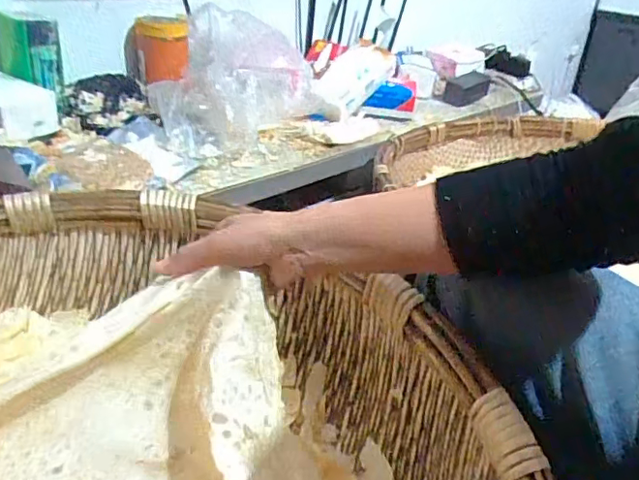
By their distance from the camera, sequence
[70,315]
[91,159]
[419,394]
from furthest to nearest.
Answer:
[91,159], [70,315], [419,394]

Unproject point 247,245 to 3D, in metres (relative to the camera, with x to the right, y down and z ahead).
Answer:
(-0.058, 0.005, 0.437)

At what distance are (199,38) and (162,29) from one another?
68 mm

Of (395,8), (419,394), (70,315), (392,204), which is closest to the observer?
(392,204)

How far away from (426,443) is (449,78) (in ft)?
3.298

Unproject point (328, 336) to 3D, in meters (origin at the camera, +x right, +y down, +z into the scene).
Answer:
(0.010, 0.103, 0.576)

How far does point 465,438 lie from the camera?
438mm

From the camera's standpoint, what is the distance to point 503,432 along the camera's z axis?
38.4 centimetres

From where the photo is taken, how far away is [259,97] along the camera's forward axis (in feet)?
3.070

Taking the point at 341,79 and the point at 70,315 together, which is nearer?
the point at 70,315

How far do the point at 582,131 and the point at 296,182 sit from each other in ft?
2.262

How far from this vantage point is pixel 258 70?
0.928 meters

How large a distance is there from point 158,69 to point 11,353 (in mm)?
594

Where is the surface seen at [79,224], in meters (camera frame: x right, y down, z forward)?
(-0.259, -0.017, 0.587)

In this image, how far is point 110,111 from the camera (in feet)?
2.800

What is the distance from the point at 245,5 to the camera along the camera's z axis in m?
1.088

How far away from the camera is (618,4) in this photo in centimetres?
208.7

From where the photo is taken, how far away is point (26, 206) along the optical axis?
56.3 cm

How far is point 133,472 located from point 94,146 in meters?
0.486

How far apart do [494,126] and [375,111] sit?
287 millimetres

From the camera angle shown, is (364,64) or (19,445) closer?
(19,445)

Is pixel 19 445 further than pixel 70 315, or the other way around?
pixel 70 315

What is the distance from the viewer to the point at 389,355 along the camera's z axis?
52.8cm
